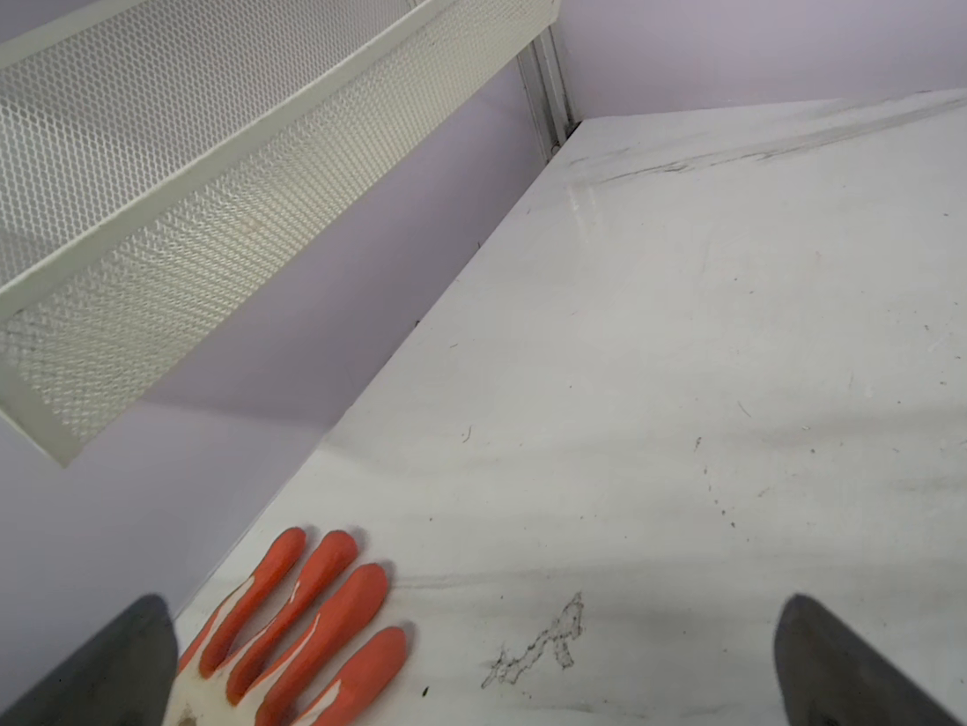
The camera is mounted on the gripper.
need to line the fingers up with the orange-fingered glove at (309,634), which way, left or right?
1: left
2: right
1: left
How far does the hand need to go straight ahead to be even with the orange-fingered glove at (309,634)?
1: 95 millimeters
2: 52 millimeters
1: 95 millimeters
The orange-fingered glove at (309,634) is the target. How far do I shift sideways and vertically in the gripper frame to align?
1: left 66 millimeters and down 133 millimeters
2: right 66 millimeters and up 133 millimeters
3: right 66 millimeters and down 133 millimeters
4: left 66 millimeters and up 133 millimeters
1: left 66 millimeters and down 133 millimeters
